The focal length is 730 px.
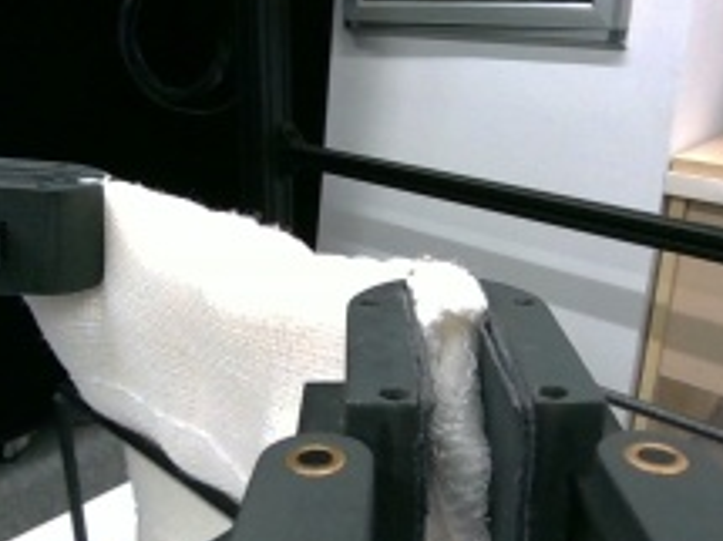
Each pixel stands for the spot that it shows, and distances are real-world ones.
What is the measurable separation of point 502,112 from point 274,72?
44.7 centimetres

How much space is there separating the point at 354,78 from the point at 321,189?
0.27 m

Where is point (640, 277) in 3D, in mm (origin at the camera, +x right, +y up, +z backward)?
(510, -13, -1322)

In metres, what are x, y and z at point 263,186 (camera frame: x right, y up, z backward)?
(-0.195, 0.168, -1.485)

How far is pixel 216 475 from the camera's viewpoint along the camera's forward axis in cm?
15.4

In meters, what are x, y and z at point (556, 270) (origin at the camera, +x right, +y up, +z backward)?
(0.385, -0.001, -1.434)

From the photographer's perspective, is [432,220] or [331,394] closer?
[331,394]

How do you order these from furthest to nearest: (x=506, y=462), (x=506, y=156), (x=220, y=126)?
(x=220, y=126) > (x=506, y=156) > (x=506, y=462)

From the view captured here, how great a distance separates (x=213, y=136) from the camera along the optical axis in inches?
62.79

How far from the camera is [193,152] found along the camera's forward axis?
1.57 m

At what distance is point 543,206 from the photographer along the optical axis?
3.509 feet

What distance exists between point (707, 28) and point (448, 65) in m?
0.48

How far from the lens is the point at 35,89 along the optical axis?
1.31m

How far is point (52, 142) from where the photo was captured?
1.36m

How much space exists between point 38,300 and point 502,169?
1340 mm

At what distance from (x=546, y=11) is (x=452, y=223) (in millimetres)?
473

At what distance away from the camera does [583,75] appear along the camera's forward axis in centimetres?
129.0

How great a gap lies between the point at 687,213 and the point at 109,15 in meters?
1.09

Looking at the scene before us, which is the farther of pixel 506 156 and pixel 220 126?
pixel 220 126

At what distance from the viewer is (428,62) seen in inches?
59.18

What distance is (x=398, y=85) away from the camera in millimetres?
1566

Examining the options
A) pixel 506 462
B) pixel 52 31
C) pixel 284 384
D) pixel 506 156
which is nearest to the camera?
pixel 506 462

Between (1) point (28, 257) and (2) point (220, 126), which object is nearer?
(1) point (28, 257)
